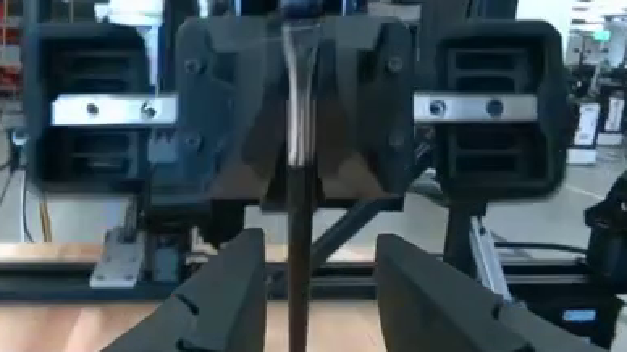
* **farther target (pixel (610, 99), pixel (467, 50)):** pixel (610, 99)
* **depth offset pixel (477, 272) relative to pixel (199, 102) (centimeters):** 48
* **distance camera to pixel (60, 86) (centimeters):** 18
* **estimated depth of pixel (519, 344) (centimeters):** 6
* **pixel (514, 104) distance to camera (centimeters):** 19
* **estimated 3D distance, pixel (514, 104) to pixel (610, 99) (centimeters):** 535
